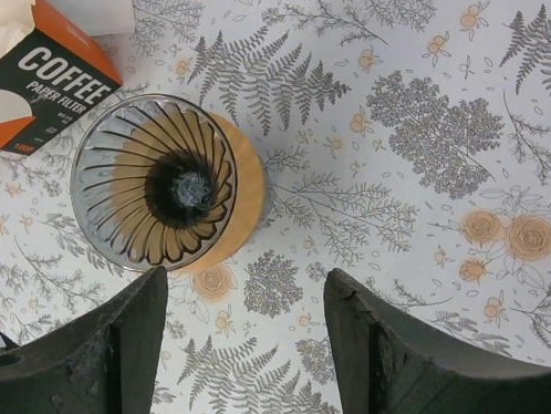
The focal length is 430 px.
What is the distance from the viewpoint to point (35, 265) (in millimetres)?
448

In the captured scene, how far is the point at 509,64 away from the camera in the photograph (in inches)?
15.48

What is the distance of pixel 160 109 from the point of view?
0.270 meters

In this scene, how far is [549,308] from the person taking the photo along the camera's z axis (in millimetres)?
379

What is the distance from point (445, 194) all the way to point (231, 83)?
225 mm

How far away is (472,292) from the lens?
38.8cm

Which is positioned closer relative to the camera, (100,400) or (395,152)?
(100,400)

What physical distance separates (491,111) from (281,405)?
330 millimetres

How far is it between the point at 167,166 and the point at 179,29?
0.189m

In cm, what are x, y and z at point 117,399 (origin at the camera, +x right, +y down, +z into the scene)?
(-3.4, 4.2, 9.0)

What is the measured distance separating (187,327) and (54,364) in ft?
1.212

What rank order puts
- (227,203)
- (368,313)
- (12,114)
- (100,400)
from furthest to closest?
(12,114), (227,203), (368,313), (100,400)

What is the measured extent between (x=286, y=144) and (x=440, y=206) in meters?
0.151

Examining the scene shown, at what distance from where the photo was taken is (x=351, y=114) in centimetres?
41.0

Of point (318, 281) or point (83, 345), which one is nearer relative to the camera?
point (83, 345)

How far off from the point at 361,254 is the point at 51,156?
1.104 feet

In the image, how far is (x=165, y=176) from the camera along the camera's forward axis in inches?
12.88

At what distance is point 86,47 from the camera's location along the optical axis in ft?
1.280

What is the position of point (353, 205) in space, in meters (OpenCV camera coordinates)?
(0.072, -0.001, 0.406)

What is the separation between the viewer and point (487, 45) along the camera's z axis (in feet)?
1.301

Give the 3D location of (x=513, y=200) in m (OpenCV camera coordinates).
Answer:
(0.207, -0.005, 0.387)

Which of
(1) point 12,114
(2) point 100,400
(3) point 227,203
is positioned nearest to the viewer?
(2) point 100,400

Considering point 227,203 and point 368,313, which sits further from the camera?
point 227,203
